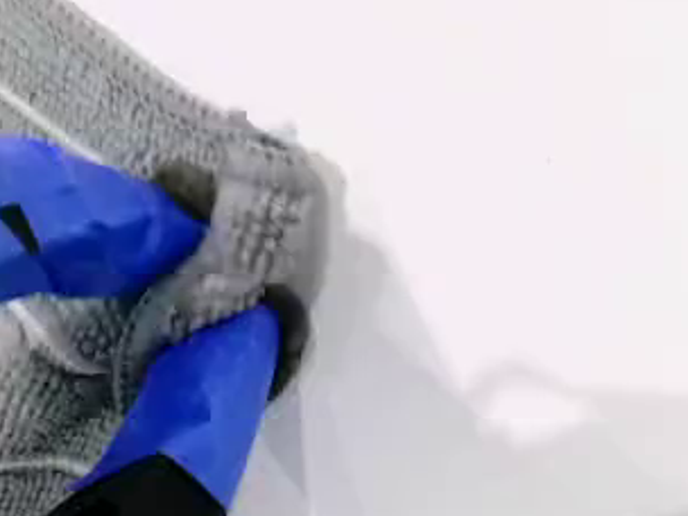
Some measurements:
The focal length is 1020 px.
Distance (the spot at pixel 668,139, the spot at pixel 408,458) (centimeters):
6
closest between the spot at pixel 668,139 and the spot at pixel 112,14:
spot at pixel 668,139
depth of the spot at pixel 544,188 (centimeters):
14
the spot at pixel 408,458 camera distance (centimeters):
16
Distance (the spot at pixel 127,19, the spot at pixel 544,188) (centimeters):
7
depth at the spot at pixel 530,480 (centimeters):
15
the spot at pixel 564,494 z distance from camera (centimeters):
15
